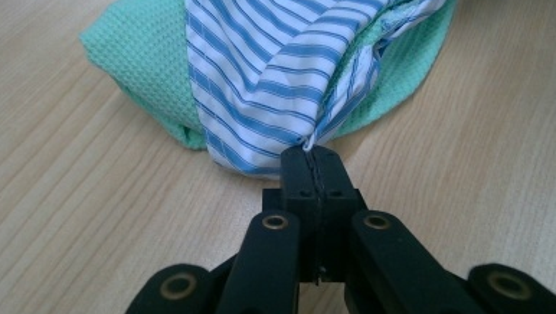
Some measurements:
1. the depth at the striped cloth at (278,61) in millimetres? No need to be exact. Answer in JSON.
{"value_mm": 110}
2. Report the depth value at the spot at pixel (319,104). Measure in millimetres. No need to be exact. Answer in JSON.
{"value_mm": 100}
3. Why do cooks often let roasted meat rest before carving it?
Resting helps the meat hold on to its juices when it is cut.
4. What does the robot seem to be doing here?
Gripping or picking up fabric
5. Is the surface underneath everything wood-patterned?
Yes, it has a wood grain
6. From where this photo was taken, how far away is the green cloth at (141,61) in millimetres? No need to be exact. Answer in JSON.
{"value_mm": 123}
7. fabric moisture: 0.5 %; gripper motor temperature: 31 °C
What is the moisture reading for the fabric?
0.5 %
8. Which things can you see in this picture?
There is a black gripper, a blue and white striped cloth, and a green textured cloth on a wood-grain surface.
